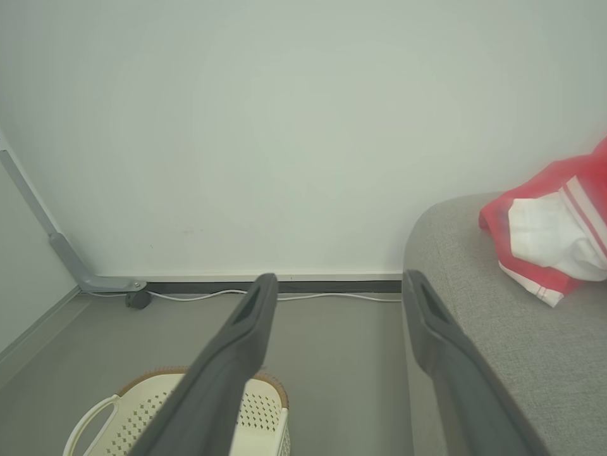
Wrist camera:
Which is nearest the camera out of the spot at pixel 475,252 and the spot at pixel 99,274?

spot at pixel 475,252

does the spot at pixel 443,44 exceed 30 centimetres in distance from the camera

Yep

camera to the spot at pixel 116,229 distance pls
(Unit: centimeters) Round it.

90

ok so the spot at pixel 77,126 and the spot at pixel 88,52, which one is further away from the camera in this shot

spot at pixel 77,126

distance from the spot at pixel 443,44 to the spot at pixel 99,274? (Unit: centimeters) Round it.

109

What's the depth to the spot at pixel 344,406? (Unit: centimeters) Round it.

57

